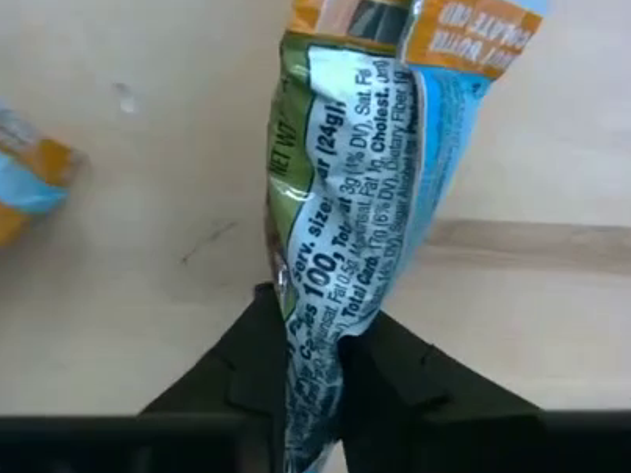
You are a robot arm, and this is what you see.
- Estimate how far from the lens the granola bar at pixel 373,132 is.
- The depth is 7.6 cm.
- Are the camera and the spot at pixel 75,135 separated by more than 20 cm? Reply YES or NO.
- NO.
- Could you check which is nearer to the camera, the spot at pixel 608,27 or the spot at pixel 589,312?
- The closer one is the spot at pixel 608,27.
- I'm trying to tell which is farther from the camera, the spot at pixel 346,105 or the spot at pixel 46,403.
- That's the spot at pixel 46,403.
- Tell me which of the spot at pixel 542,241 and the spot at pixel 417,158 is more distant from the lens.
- The spot at pixel 542,241 lies farther out.
